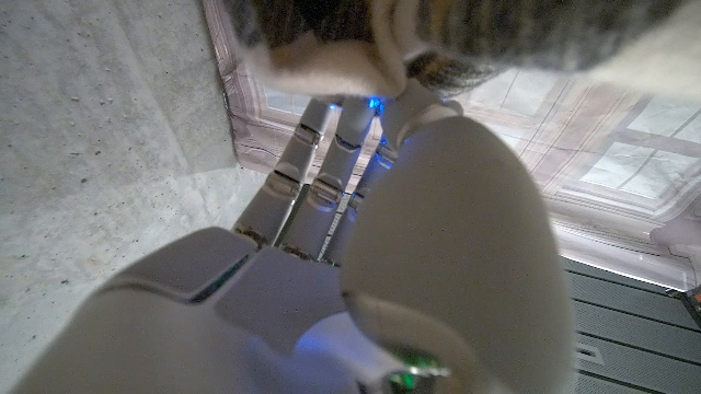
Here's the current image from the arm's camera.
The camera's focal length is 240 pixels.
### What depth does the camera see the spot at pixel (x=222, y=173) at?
90.5 cm

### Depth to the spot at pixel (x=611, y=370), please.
137.9 cm

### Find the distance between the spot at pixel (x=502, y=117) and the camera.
59.6 cm

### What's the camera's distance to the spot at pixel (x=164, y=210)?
68.5 cm

